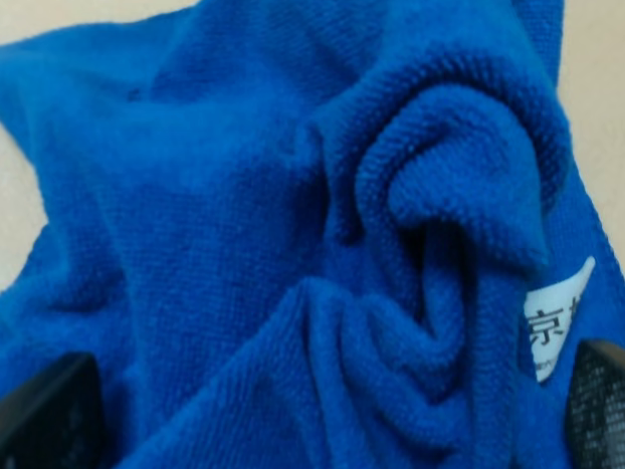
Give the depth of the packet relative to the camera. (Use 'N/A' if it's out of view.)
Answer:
N/A
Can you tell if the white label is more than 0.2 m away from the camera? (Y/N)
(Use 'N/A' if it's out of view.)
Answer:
N
